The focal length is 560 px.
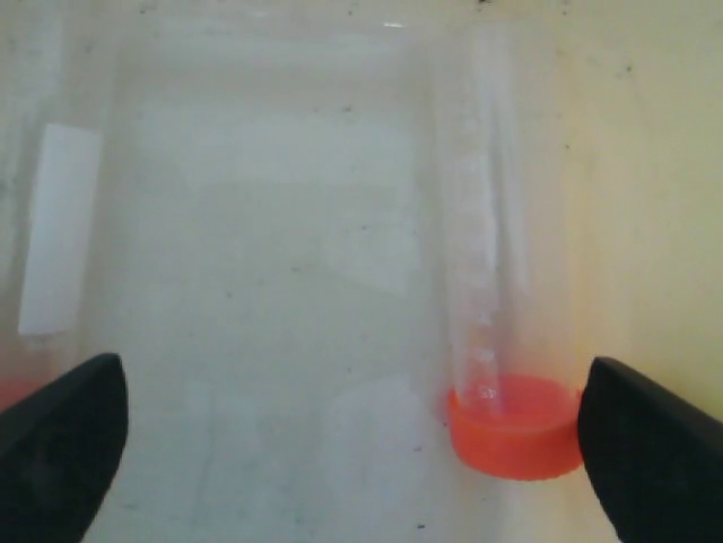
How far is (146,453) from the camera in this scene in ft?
0.477

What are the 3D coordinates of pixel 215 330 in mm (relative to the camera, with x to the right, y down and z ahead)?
(-39, 23, 150)

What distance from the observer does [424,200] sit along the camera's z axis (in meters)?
0.153

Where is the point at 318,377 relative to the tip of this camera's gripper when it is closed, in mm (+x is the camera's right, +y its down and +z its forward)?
(-11, 3, 30)

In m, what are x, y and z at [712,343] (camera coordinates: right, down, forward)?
(0.101, 0.028, 0.162)

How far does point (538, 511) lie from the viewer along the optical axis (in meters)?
0.152

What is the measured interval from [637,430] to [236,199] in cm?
10.6

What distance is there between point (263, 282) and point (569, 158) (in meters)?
0.091

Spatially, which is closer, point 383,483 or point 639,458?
point 639,458

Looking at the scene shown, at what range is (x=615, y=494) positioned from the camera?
0.107 meters

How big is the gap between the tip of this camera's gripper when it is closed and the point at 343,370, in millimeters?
31

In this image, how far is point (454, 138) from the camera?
15.2 centimetres

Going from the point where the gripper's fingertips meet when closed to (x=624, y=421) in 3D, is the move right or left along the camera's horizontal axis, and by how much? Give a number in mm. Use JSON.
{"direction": "right", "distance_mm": 49}

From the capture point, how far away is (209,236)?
5.88 inches

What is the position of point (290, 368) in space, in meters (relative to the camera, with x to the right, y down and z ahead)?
(-0.018, 0.033, 0.150)

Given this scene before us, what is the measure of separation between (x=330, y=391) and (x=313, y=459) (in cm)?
1.8

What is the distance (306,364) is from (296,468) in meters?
0.027

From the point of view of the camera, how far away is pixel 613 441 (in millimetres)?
107

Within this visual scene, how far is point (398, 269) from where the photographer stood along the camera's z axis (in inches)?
6.01

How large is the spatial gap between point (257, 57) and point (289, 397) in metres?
0.091

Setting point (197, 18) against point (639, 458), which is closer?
point (639, 458)

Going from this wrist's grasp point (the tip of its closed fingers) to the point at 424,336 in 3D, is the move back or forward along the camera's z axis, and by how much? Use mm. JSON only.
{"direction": "forward", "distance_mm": 32}

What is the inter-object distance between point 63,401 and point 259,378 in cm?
6.0

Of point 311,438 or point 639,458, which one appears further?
point 311,438

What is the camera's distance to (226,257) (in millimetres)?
150
